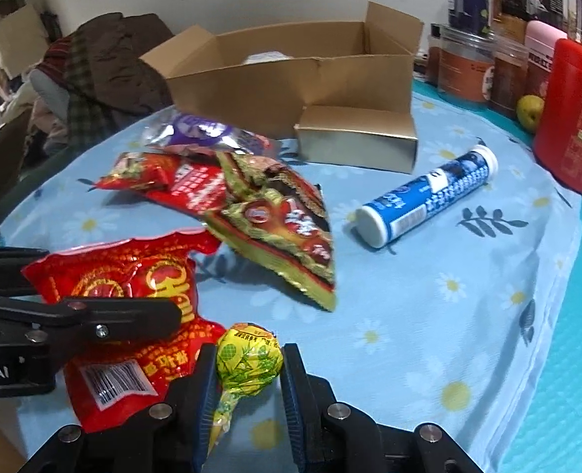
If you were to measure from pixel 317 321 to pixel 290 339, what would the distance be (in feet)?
0.06

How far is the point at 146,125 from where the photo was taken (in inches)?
14.16

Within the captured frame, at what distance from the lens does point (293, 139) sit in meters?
0.30

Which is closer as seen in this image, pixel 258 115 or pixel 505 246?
pixel 505 246

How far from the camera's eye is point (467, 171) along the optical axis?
7.90 inches

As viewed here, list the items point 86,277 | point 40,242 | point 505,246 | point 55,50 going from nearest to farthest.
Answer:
1. point 86,277
2. point 505,246
3. point 40,242
4. point 55,50

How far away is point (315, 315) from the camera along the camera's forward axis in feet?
0.53

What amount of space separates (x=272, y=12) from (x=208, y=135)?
66.8 centimetres

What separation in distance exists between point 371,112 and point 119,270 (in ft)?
0.76

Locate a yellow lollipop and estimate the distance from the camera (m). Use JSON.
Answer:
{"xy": [250, 354], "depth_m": 0.099}

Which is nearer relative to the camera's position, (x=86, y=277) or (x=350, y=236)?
(x=86, y=277)

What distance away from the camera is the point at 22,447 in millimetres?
99

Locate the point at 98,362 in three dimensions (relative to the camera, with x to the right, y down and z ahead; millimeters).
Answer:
(-79, 51, 100)

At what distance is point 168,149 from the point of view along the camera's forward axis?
24.4 centimetres

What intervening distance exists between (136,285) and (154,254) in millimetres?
17

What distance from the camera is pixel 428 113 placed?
326mm

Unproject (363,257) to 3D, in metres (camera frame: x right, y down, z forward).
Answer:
(0.045, 0.013, 0.187)

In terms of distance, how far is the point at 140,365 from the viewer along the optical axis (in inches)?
4.30
